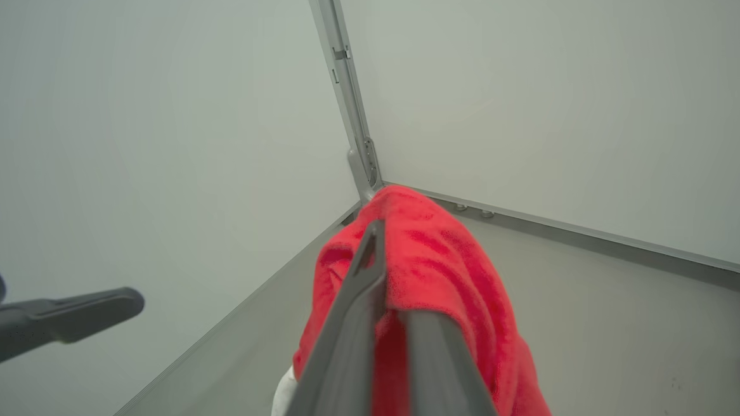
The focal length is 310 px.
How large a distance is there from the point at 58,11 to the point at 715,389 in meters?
1.122

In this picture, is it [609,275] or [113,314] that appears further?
[609,275]

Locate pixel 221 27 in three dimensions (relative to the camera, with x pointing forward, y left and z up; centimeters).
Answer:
(58.3, 28.0, 34.1)

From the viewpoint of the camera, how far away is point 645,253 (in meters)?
0.676

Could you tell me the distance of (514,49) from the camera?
592 millimetres

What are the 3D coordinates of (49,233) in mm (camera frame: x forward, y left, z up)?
(466, 484, -38)

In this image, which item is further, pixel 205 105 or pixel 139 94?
pixel 205 105

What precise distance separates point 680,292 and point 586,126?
0.382 meters

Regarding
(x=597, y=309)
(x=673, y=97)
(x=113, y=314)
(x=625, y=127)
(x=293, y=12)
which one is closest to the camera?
(x=113, y=314)

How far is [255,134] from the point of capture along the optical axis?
67.7 cm

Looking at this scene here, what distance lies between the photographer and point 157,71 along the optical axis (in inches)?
20.58

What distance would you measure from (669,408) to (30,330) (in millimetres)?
720

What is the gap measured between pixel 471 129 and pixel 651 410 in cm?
61.3

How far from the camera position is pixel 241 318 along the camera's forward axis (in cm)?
81.1

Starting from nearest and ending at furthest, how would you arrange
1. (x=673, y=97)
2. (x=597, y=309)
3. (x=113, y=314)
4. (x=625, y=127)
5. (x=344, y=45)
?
(x=113, y=314) → (x=673, y=97) → (x=625, y=127) → (x=597, y=309) → (x=344, y=45)

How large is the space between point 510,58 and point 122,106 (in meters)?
0.701

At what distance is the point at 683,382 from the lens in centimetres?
46.4

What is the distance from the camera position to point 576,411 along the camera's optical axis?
0.476 meters

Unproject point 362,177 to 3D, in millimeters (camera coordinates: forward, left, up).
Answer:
(937, 22, 90)

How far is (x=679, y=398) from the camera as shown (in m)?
0.449

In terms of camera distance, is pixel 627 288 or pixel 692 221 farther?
pixel 627 288

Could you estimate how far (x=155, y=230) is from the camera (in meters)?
0.574

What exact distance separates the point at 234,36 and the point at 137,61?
0.183 meters
